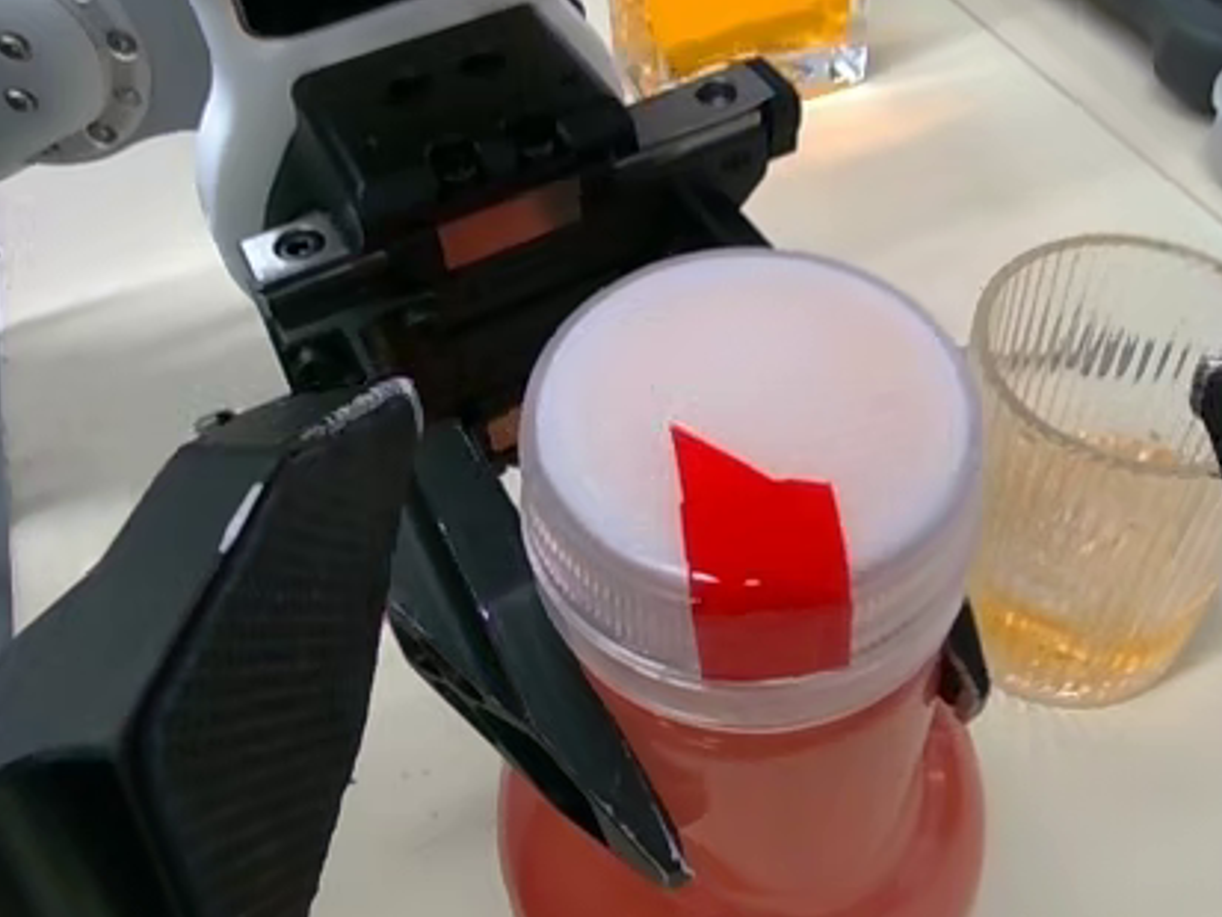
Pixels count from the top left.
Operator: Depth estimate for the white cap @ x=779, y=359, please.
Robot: The distance between the lens and the white cap @ x=779, y=359 is 97 millimeters.
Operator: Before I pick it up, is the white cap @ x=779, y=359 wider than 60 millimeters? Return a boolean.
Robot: False
